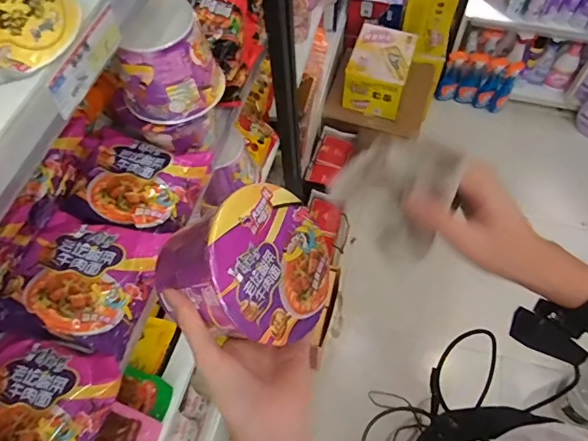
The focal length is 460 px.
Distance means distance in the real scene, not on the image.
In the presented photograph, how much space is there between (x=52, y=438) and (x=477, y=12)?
1987mm

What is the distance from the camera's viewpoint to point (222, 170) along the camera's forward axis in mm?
841

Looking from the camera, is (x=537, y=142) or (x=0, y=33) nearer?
(x=0, y=33)

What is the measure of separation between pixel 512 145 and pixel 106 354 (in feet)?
6.295

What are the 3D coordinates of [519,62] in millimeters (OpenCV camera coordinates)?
(937, -652, 1840)

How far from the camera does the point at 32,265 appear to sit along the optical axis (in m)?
0.548

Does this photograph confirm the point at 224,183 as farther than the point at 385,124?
No

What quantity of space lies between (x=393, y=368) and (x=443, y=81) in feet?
4.258

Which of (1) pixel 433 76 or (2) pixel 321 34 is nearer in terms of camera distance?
(2) pixel 321 34

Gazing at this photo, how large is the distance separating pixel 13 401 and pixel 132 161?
0.307 m

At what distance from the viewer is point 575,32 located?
5.461 feet

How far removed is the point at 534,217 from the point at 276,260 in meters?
1.653

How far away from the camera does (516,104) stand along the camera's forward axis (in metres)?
1.982

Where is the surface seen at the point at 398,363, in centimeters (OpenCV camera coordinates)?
(44.3, 60.2, 189.3)

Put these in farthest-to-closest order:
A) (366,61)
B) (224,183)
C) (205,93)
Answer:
(366,61)
(224,183)
(205,93)

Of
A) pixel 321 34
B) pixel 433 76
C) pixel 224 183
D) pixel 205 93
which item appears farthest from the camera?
pixel 433 76

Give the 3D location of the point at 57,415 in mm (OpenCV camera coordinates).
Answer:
(-249, 208, 501)

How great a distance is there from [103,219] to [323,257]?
12.45 inches

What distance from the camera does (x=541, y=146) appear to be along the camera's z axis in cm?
196.4

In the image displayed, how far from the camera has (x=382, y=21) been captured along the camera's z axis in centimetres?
175.6

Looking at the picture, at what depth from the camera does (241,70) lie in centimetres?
76.1

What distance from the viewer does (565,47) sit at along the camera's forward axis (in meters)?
1.819

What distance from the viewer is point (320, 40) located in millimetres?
1390
